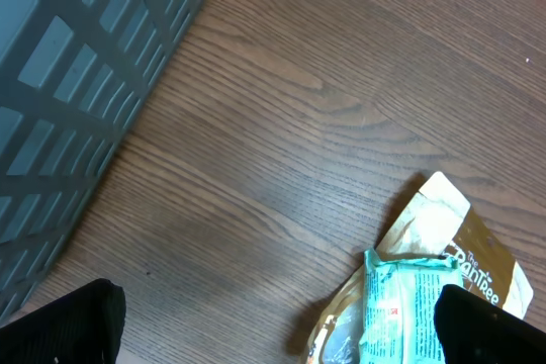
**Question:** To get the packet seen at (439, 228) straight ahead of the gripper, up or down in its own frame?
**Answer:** down

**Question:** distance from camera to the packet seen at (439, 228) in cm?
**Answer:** 26.6 centimetres

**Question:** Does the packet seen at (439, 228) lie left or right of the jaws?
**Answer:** right

